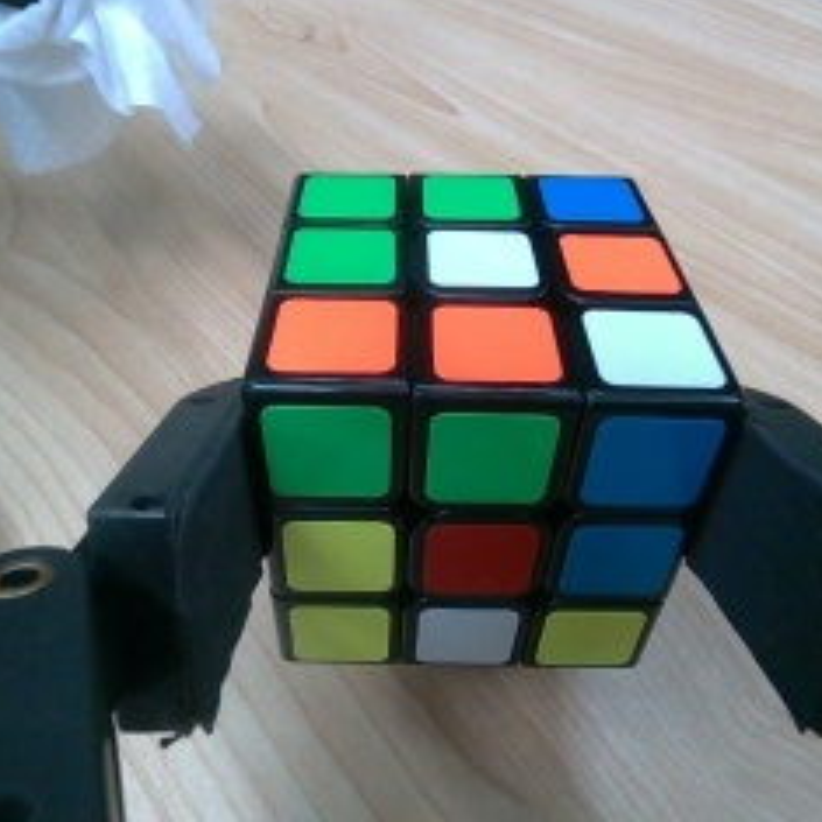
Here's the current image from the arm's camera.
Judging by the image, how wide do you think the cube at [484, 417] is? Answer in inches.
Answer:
Just about 2.0 inches.
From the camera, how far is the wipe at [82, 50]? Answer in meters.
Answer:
It's roughly 0.159 meters from the lens.
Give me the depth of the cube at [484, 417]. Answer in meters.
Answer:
0.078 meters from the camera.
